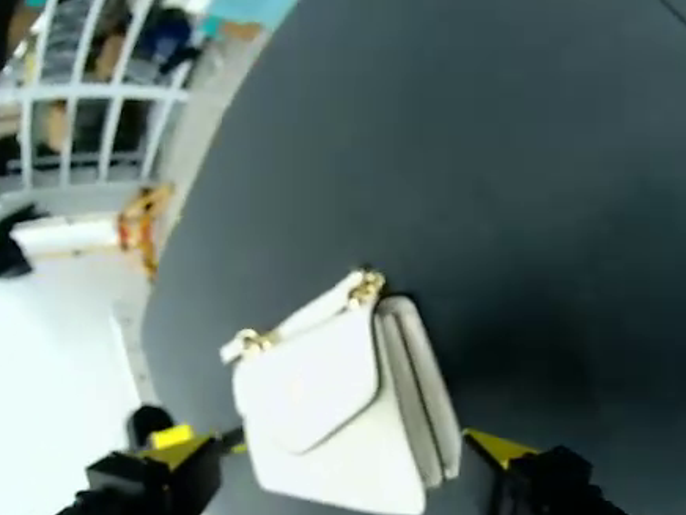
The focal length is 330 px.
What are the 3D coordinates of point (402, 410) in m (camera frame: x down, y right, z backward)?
(0.082, 0.033, -0.166)

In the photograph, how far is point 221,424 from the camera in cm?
47.4

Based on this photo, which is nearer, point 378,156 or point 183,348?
point 378,156

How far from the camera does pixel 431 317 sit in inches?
8.35

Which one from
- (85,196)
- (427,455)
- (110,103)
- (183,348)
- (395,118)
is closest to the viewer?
(427,455)

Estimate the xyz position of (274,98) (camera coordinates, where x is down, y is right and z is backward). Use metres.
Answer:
(-0.174, -0.071, -0.328)

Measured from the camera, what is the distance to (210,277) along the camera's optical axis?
44.8 cm

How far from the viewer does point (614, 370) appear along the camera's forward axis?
0.128m

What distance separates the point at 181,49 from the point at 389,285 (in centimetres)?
290.5

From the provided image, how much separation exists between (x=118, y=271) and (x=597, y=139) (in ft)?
10.891

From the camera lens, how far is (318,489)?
21.0cm

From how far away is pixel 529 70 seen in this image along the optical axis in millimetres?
157

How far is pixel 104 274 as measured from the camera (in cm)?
248.8

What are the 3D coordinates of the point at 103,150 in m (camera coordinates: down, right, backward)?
(-1.157, -2.297, -2.540)

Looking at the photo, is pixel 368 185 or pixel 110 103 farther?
pixel 110 103

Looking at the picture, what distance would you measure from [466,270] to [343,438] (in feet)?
0.433

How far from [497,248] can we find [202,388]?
529 millimetres

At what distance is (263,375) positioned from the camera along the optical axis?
26.4 centimetres

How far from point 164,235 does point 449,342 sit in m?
3.218

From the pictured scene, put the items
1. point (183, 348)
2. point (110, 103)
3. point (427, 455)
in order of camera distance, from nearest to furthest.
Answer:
point (427, 455)
point (183, 348)
point (110, 103)

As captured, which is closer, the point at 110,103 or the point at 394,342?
the point at 394,342

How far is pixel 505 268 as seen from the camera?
6.98 inches

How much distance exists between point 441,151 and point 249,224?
9.18 inches
